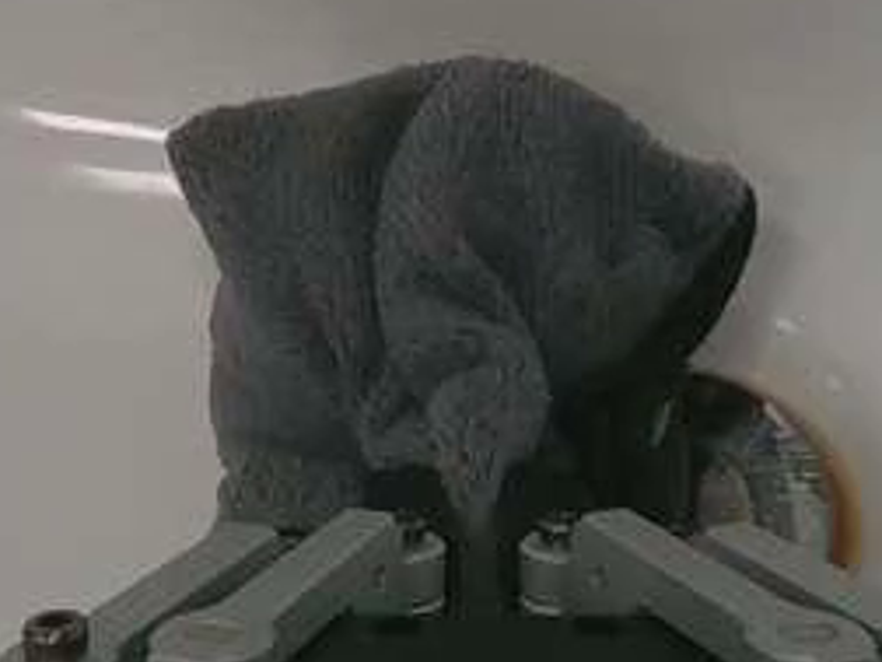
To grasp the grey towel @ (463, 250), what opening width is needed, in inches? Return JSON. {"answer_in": 2.3}
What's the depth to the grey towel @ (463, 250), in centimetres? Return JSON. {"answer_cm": 19.1}
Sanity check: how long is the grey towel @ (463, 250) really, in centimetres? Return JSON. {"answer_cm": 8.4}
